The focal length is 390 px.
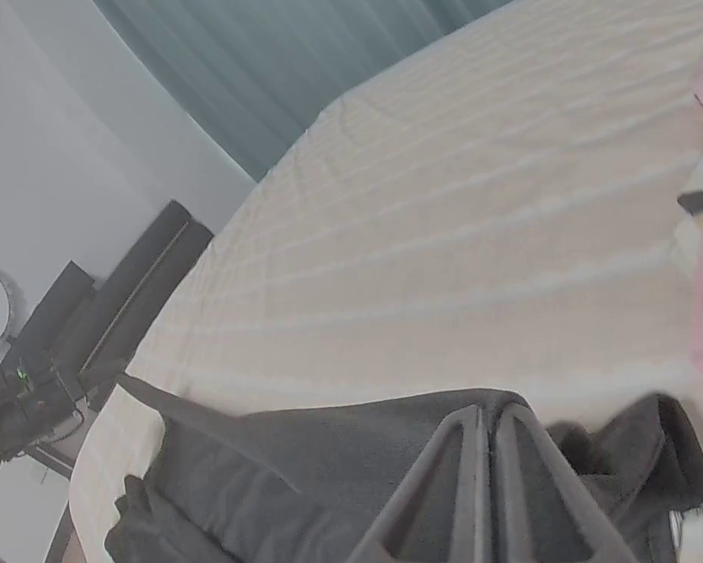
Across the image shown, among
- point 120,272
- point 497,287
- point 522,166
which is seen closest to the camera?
point 497,287

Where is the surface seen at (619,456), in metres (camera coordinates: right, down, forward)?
(0.103, 0.078, 0.133)

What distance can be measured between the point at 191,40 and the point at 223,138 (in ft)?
2.156

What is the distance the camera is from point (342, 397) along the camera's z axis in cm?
33.5

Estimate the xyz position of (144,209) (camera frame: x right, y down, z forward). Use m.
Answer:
(-1.222, -0.369, 2.276)

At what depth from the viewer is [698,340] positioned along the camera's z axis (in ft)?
0.445

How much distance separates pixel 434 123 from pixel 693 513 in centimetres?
57.4

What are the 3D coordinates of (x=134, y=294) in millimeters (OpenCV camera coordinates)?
(-1199, 103, 2176)

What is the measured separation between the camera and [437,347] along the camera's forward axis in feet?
0.947

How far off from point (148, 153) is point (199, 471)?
2.311 m

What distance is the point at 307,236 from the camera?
24.63 inches

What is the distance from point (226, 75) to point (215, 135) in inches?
19.98

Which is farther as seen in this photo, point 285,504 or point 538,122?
point 538,122

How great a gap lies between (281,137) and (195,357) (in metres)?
1.791

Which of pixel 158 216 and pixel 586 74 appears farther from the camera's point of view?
pixel 158 216

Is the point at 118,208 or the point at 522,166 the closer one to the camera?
the point at 522,166

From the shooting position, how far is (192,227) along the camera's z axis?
7.854ft

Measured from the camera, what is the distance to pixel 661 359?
158mm

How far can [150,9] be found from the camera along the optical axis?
180.0cm

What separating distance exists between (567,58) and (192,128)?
245.7 centimetres

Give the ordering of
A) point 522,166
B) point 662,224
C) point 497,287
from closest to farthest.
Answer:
point 662,224
point 497,287
point 522,166

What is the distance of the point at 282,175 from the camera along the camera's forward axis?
3.597 ft

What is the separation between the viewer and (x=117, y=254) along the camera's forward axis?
2.206 m
